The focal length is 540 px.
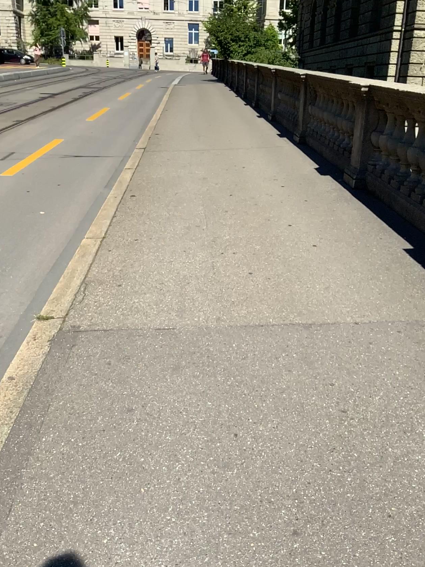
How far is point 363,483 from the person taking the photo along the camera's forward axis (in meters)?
1.83

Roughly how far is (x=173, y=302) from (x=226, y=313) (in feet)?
1.10

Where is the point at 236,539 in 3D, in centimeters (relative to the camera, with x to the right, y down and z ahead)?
(7, 77, 163)

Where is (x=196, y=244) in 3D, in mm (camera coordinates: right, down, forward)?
(-121, -289, 4018)

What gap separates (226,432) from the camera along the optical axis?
2.09 metres

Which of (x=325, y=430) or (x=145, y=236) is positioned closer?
(x=325, y=430)

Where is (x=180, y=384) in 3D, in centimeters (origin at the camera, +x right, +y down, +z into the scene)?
(-14, 44, 240)

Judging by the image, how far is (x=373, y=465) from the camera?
1912 millimetres

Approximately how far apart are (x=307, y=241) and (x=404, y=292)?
0.99 metres

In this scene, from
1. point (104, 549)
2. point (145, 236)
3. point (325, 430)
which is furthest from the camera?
point (145, 236)

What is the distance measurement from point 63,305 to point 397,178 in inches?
129

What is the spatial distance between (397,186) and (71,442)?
12.6 feet

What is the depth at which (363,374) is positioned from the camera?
2455 mm

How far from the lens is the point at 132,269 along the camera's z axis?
3608mm

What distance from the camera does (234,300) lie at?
3.19 m

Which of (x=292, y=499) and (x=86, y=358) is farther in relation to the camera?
(x=86, y=358)

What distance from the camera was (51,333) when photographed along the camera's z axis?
2843 millimetres

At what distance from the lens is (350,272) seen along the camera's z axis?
3.56m

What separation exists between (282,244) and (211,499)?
8.23 ft

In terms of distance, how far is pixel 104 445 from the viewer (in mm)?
2031

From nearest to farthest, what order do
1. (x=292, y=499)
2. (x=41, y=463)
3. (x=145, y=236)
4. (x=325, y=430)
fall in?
(x=292, y=499) < (x=41, y=463) < (x=325, y=430) < (x=145, y=236)

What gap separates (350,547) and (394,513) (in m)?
0.21

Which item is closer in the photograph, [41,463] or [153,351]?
[41,463]
